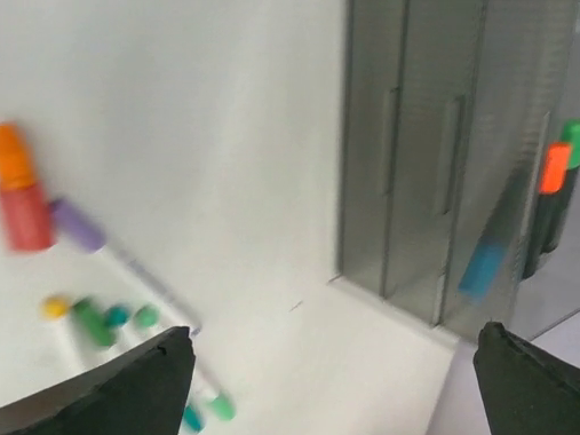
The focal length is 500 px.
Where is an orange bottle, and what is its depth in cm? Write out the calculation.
Pixel: (25, 218)
Edges: (3, 122), (33, 251)
Size in pixels = √((33 - 3)² + (251 - 122)²) = 132 px
Real size ≈ 5.8 cm
Depth = focal length · real size / size in pixels = 500 · 5.8 / 132 = 22.0 cm
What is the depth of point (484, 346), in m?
0.14
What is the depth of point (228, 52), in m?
0.29
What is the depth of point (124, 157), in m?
0.27
